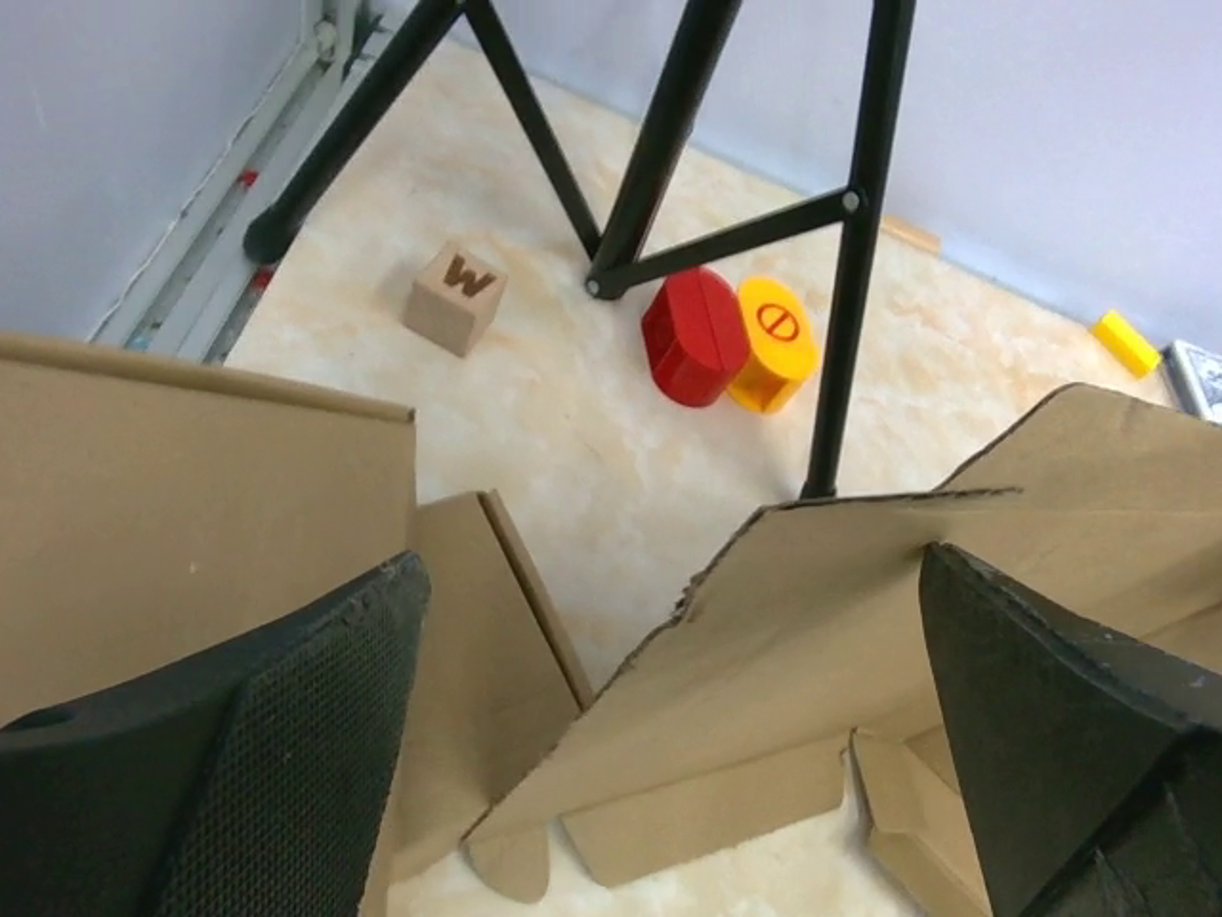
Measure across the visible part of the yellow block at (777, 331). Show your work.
Actual span ≈ 6.8 cm
Edges: (769, 414), (782, 285)
Span in pixels = √((782 − 769)² + (414 − 285)²) = 130 px
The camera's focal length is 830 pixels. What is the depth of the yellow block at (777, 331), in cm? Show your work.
Distance = focal length × actual span / span in pixels = 830 × 6.8 / 130 = 43.4 cm
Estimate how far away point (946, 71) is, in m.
0.488
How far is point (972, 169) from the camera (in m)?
0.541
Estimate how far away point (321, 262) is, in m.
0.358
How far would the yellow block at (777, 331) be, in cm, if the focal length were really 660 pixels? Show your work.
Distance = focal length × actual span / span in pixels = 660 × 6.8 / 130 = 34.5 cm
